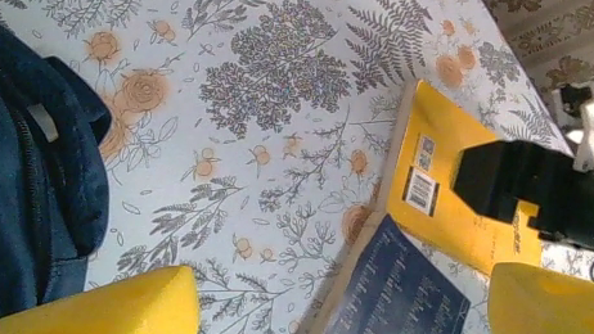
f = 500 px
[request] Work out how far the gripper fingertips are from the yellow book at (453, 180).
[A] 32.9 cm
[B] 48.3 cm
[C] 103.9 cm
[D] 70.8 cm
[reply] A
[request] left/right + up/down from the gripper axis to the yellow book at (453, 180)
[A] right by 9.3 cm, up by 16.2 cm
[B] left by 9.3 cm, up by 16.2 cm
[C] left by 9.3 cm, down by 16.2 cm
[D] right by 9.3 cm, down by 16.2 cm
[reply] D
